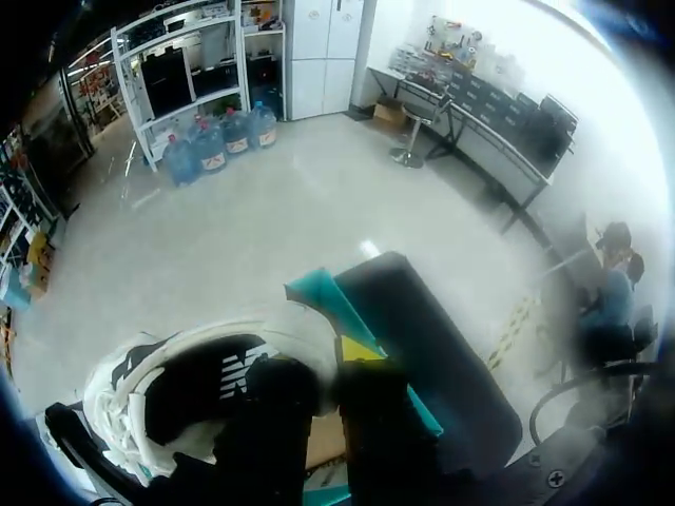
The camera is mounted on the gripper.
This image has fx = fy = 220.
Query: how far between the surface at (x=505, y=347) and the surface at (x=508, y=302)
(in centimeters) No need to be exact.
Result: 38 centimeters
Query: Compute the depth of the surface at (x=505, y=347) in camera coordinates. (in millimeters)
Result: 1133 millimeters
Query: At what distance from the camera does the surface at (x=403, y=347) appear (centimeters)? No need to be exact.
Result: 40 centimeters
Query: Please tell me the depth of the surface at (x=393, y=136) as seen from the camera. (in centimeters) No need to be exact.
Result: 229 centimeters
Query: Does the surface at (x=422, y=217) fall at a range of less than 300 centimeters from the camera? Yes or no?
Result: Yes
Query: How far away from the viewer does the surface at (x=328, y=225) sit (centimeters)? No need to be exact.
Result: 155 centimeters
